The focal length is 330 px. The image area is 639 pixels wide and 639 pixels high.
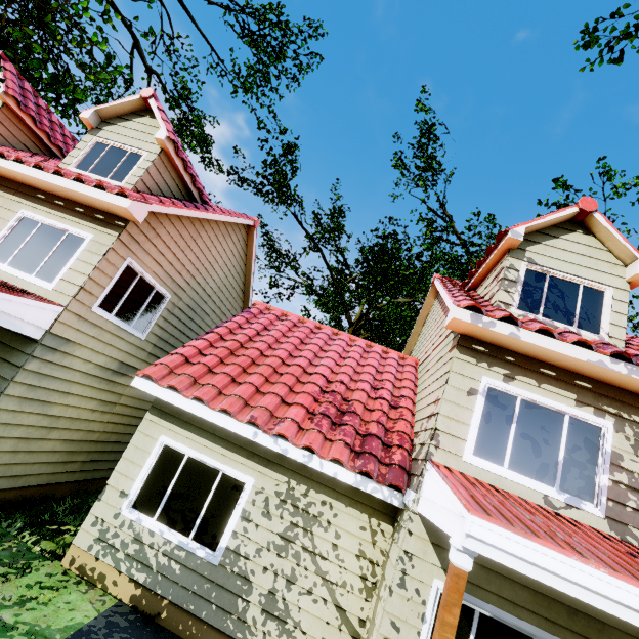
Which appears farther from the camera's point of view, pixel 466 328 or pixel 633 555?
pixel 466 328

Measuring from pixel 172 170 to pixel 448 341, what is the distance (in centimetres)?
774

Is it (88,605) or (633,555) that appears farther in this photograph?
(88,605)

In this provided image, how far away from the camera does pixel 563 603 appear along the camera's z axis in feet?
14.0

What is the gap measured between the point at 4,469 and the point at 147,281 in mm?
4627

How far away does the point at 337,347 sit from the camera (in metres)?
8.84

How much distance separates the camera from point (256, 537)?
18.1 feet

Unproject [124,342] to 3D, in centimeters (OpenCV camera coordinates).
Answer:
(-482, 58, 813)

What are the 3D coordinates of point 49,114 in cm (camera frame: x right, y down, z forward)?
(-857, -651, 1052)

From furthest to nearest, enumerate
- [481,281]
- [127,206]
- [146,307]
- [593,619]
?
[146,307] > [481,281] > [127,206] > [593,619]

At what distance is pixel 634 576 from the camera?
2.94m

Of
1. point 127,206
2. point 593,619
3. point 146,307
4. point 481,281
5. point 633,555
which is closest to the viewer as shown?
point 633,555

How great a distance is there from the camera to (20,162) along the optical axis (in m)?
7.47

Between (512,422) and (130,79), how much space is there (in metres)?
15.9

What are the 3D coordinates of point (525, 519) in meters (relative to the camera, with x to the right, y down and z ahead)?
(2.23, 2.17, 3.51)

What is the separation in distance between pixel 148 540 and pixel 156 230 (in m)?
6.37

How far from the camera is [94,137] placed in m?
8.09

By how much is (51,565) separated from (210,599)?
9.01 ft

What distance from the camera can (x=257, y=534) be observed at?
554 cm

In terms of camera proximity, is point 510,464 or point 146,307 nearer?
point 510,464

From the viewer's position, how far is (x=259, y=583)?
5.27 meters

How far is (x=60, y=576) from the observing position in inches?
209

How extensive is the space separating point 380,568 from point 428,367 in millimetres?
4028
